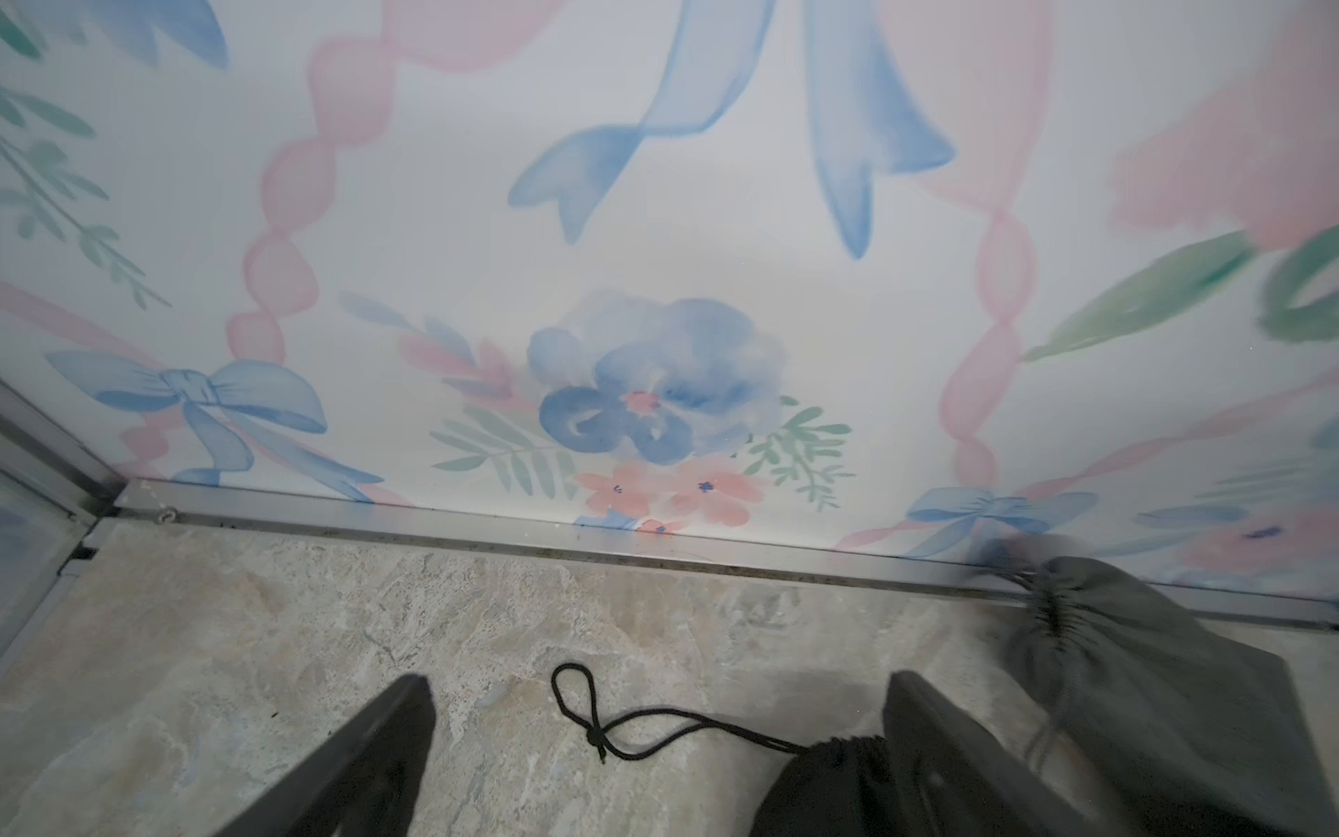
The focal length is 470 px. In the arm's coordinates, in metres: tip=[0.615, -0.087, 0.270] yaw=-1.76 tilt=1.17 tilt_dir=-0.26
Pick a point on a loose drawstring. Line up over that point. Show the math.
Loose drawstring: at (595, 733)
Where the gripper would land: (585, 792)
Error right in the image ≈ 0.003 m
Error up in the image ≈ 0.028 m
Image right, in the arm's axes = (cos(yaw), sin(yaw)) = (cos(-1.76), sin(-1.76)) = (-0.188, -0.982)
Image up, in the arm's axes = (-sin(yaw), cos(yaw)) = (0.982, -0.188)
Move = error right × image right + error up × image up = 0.003 × (-0.188, -0.982) + 0.028 × (0.982, -0.188) = (0.027, -0.008) m
Target = tip + move = (0.615, -0.087) + (0.027, -0.008) = (0.642, -0.095) m
Length of the move = √(0.027² + (-0.008)²) = 0.028 m
Lined up to begin with (within 0.02 m)? 0.028 ≥ 0.02, so no
